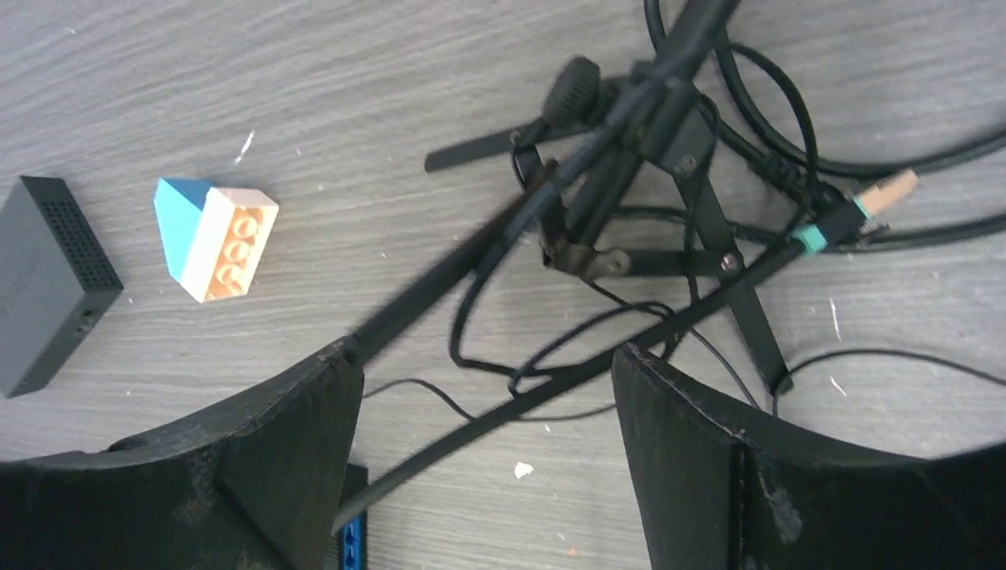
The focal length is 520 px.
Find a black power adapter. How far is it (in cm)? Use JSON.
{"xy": [61, 285], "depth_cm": 35.2}
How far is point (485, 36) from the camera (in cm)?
23.1
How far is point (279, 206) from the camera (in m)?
0.294
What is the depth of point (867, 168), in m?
0.179
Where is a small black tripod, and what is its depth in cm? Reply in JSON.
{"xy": [581, 97], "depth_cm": 14.9}
